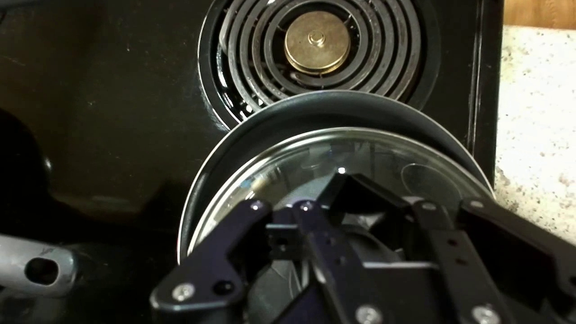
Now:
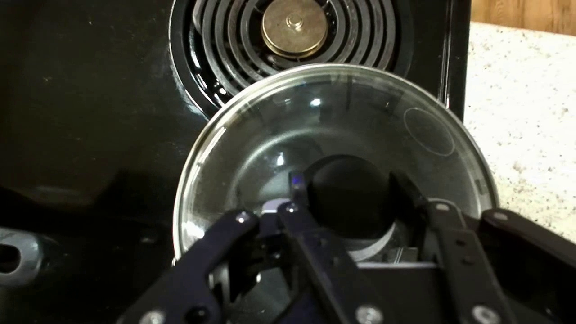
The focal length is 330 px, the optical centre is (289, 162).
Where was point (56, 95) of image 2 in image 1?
[98, 117]
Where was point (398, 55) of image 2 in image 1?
[424, 65]
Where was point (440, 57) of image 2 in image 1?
[470, 66]
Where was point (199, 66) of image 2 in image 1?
[225, 86]
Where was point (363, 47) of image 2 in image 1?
[386, 60]
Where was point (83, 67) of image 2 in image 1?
[122, 90]
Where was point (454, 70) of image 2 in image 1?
[485, 79]
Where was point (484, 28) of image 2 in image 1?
[523, 31]
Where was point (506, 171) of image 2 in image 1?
[550, 184]
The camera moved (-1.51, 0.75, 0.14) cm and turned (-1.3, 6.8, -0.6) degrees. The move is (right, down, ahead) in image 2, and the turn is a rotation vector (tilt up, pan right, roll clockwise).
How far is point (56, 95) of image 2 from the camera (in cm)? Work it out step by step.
Match in image 1: (98, 117)
Lens distortion: small
Without the rotation = (98, 117) rotated by (1.3, -6.8, 0.6) degrees = (41, 103)
Disparity in x = 41 - 56 = -15 px
Pixels from centre = 41 - 289 = -248 px
Depth = (focal length × move right - pixels from centre × move ahead) / disparity = (330 × (-1.51) - (-248) × 0.14) / (-15) = (-498.3 - (-34.72)) / (-15) = -463.58 / (-15) = 30.9 cm
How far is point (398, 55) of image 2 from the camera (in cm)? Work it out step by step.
Match in image 1: (424, 65)
Lens distortion: small
Without the rotation = (424, 65) rotated by (1.3, -6.8, 0.6) degrees = (382, 62)
Disparity in x = 382 - 398 = -16 px
Pixels from centre = 382 - 289 = 93 px
Depth = (focal length × move right - pixels from centre × move ahead) / disparity = (330 × (-1.51) - 93 × 0.14) / (-16) = (-498.3 - 13.02) / (-16) = -511.32 / (-16) = 32.0 cm
